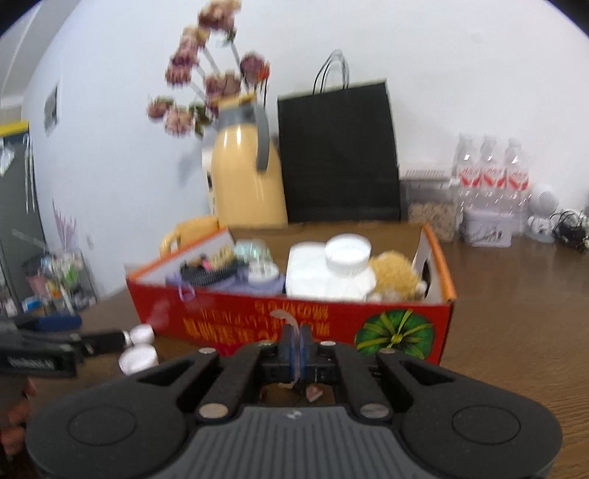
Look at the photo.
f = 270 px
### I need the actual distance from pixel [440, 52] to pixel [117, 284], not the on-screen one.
67 in

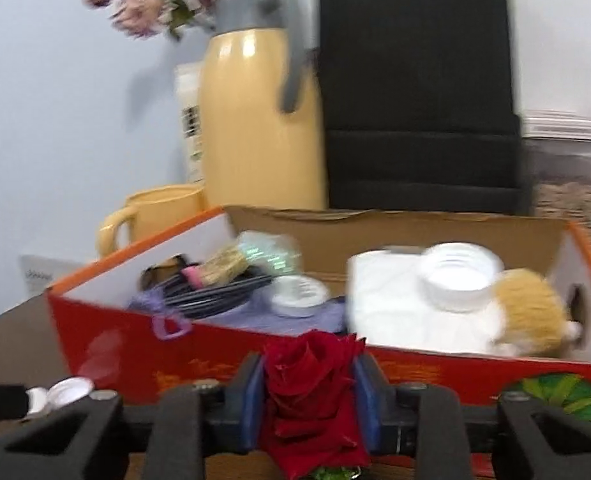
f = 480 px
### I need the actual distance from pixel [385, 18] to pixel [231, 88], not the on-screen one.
9 in

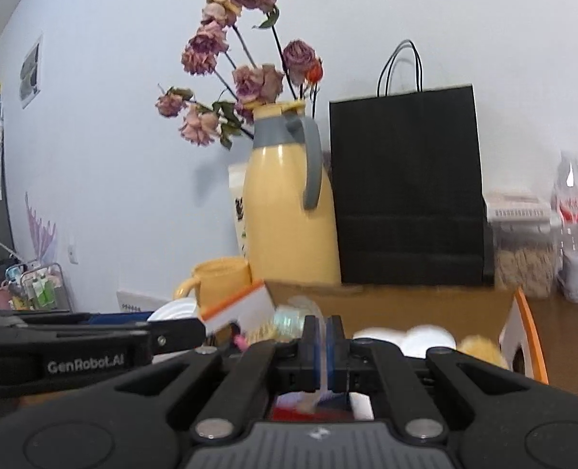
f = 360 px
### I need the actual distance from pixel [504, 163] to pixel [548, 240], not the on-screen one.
7 in

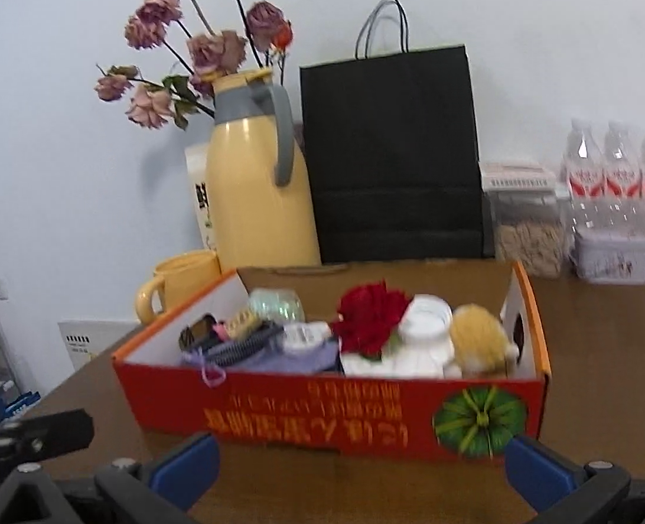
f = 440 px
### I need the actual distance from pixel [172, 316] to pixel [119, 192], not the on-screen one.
27 in

